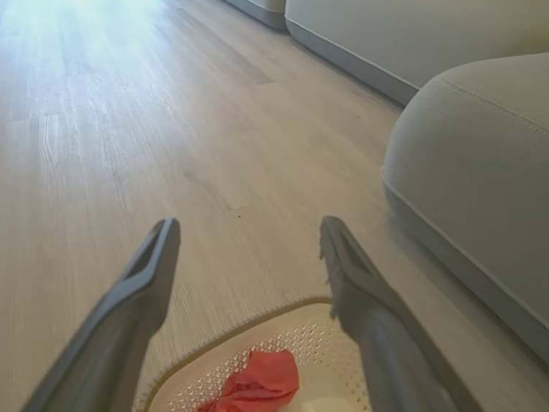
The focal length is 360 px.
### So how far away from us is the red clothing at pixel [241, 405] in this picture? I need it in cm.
The depth is 44.4 cm.

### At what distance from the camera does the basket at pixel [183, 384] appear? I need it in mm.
About 405 mm from the camera.

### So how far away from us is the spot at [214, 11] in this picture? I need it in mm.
Roughly 2026 mm.

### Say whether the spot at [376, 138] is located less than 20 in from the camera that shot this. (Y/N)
N

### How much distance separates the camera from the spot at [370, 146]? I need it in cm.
Somewhere near 103.8 cm.

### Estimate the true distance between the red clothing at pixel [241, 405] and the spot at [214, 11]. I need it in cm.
Best guess: 213.6 cm.

